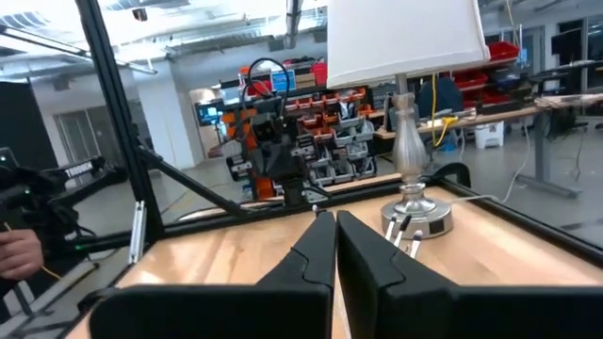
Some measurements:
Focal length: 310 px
Along the viewing direction, how far away is point x=26, y=55? Answer: ~4.3 meters
Along the viewing direction, how far away is point x=357, y=78? Answer: ~0.5 meters
Along the viewing direction, how far away is point x=208, y=43? Answer: ~4.8 meters
Along the viewing direction, how far away is point x=548, y=109? Answer: ~2.2 meters
